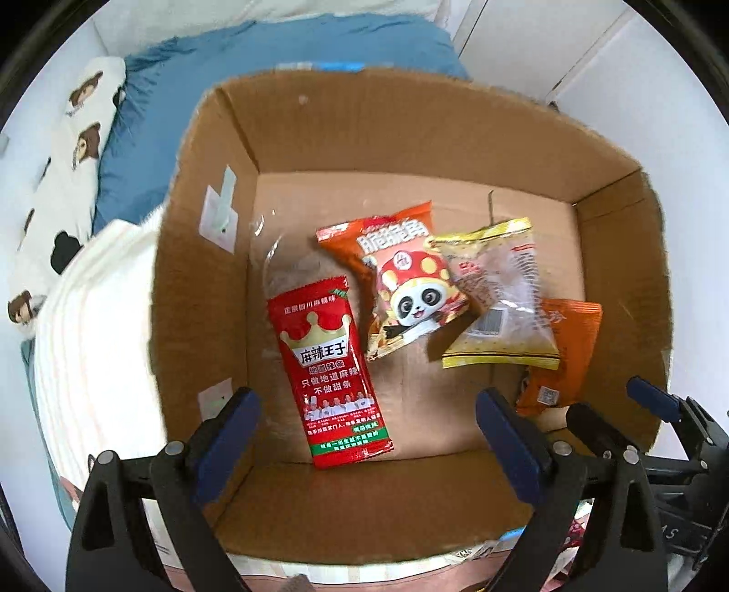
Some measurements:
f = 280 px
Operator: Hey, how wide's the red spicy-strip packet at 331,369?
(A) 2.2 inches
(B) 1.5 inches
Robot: A
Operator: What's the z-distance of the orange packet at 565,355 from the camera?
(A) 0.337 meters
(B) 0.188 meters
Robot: B
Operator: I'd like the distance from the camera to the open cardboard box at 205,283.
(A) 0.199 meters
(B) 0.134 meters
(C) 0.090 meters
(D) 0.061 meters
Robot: B
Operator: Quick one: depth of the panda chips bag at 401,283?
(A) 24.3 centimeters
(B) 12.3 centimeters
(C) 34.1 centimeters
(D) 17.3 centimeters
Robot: D
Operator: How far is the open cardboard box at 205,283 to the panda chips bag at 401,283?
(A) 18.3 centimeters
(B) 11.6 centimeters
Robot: B
